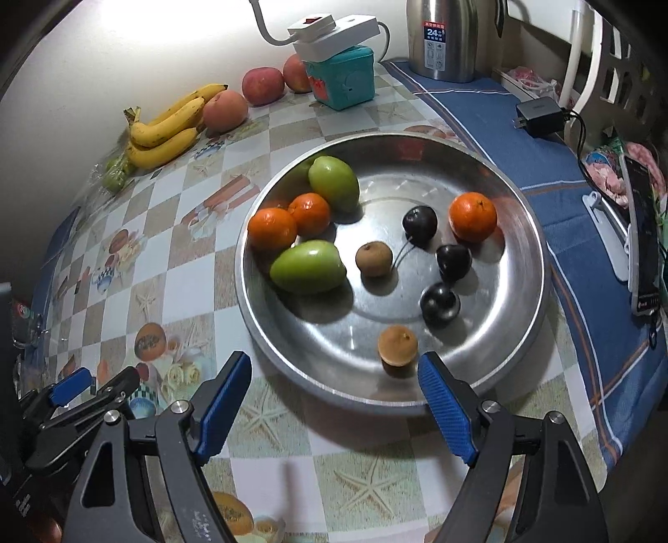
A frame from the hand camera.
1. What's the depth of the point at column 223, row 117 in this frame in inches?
About 11.6 inches.
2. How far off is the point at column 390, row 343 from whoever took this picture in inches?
It's about 5.9 inches away.
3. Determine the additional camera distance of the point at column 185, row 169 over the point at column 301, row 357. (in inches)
The point at column 185, row 169 sits 5.9 inches further back.
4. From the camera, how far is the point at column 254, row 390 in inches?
Around 6.8 inches.
